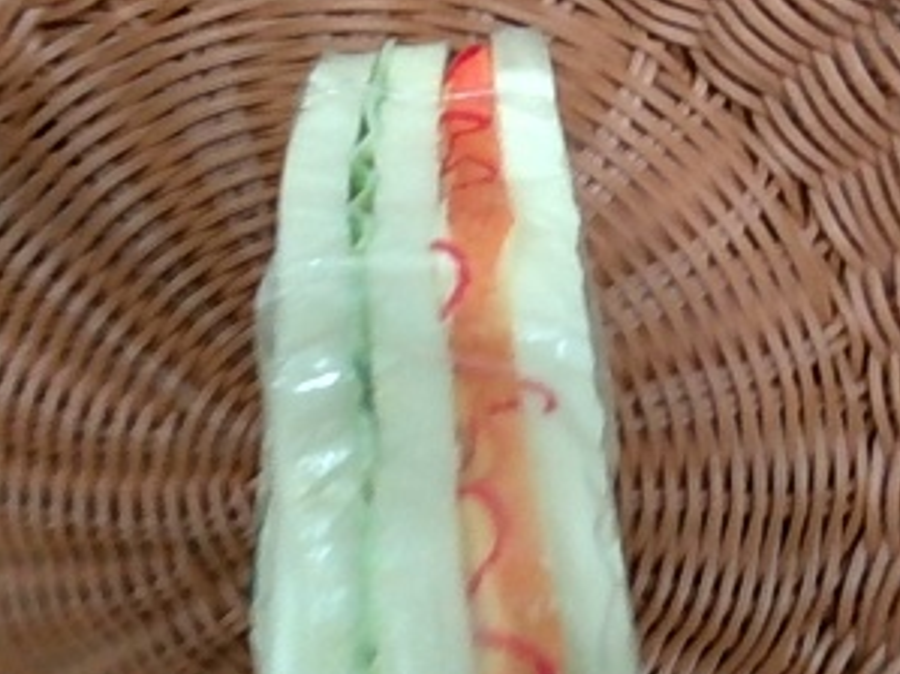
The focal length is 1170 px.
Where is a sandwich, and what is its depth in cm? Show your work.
Location: (443, 485)
Endpoints: (262, 520), (609, 477)
Span in the image = √((609 − 262)² + (520 − 477)²) = 350 px
Real span ≈ 4.9 cm
Depth = focal length × real span ÷ span in the image = 1170 × 4.9 ÷ 350 = 16.4 cm
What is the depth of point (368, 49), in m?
0.232
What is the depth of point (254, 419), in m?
0.252
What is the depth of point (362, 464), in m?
0.163
